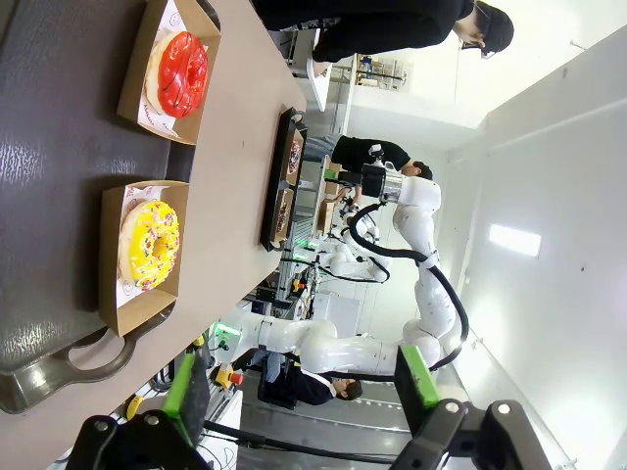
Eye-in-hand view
Measured from the camera, point (464, 173) is 358.0 cm away.
The camera depth at point (209, 116) is 48.1 cm.
Point (562, 24) has a depth from the camera of 242.3 cm.
In camera coordinates, point (95, 213) has a depth of 28.0 cm.
The camera is separated from point (394, 176) by 95.5 cm.
Of the two, point (471, 165) and point (78, 239), the one nearest the camera is point (78, 239).
